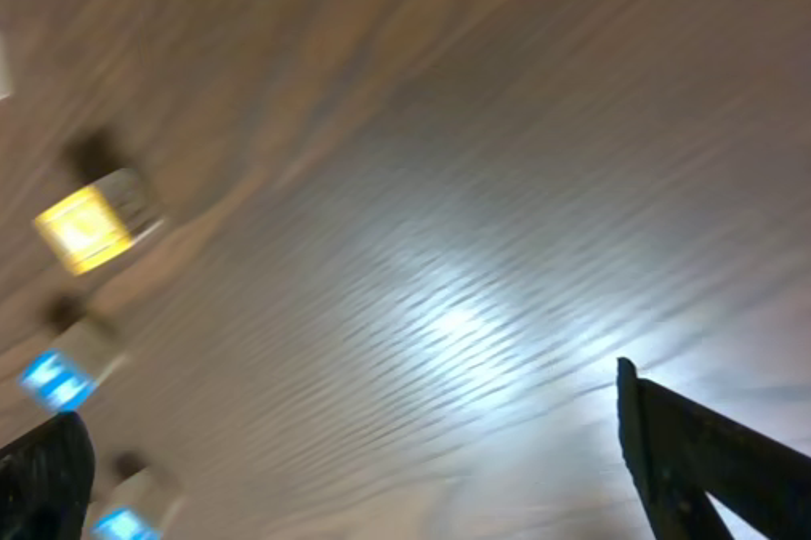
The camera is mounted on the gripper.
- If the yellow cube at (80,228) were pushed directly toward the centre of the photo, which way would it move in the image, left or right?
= right
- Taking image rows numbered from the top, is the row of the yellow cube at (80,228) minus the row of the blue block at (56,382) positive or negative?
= negative
